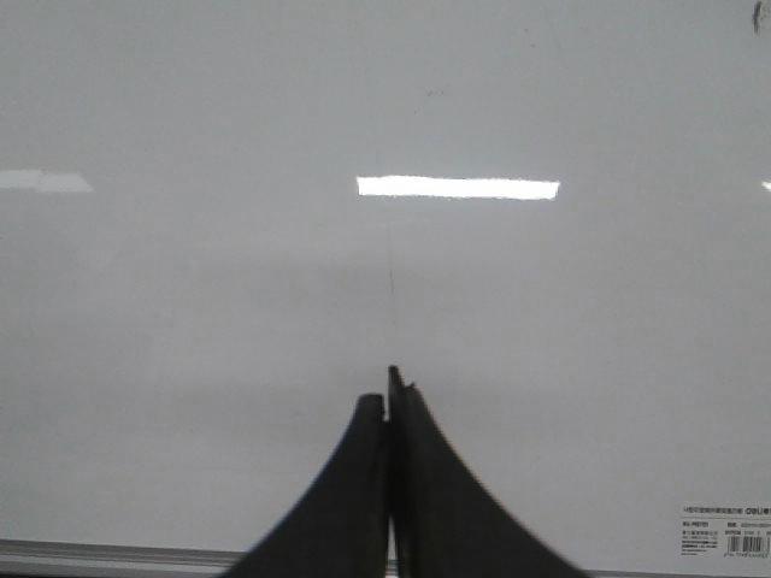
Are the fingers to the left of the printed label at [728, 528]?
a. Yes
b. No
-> a
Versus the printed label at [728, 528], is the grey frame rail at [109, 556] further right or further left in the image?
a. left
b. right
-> a
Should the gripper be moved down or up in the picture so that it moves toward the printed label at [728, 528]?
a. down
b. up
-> a
